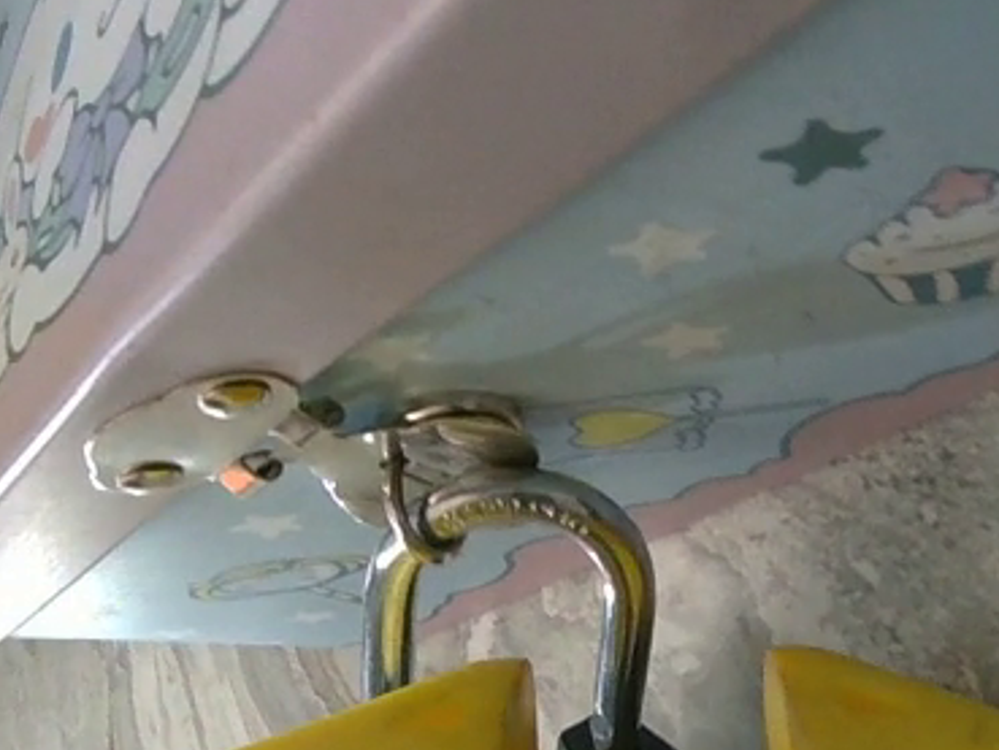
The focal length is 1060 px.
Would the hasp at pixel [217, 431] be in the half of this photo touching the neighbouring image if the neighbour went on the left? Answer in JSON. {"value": "yes"}
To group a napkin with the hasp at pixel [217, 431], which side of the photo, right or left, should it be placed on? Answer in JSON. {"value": "left"}
